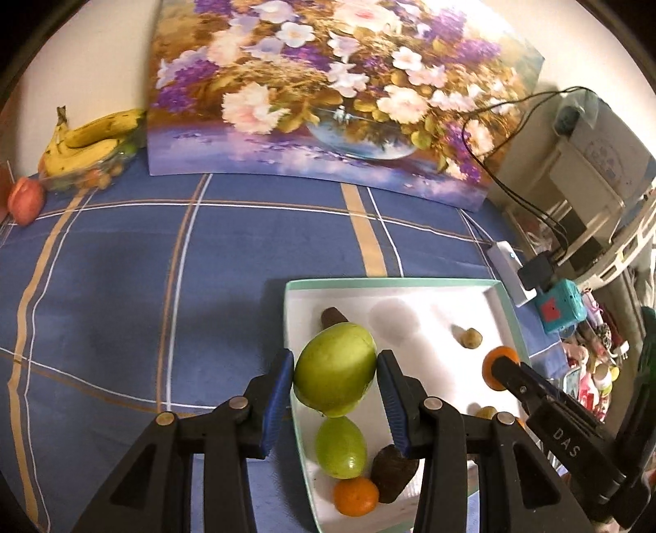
<question>If a person carried the green fruit at <335, 367> to the white tray at <413, 317>, would they be moving it farther from the camera or closer to the camera?
A: closer
B: farther</question>
<answer>B</answer>
<question>Ignoring horizontal offset, is the orange at <356, 496> down or up from the green fruit at <335, 367> in the frame?
A: down
B: up</question>
<answer>A</answer>
<question>Is the green fruit at <335, 367> less wide than 0.023 m?
A: No
B: Yes</question>
<answer>A</answer>
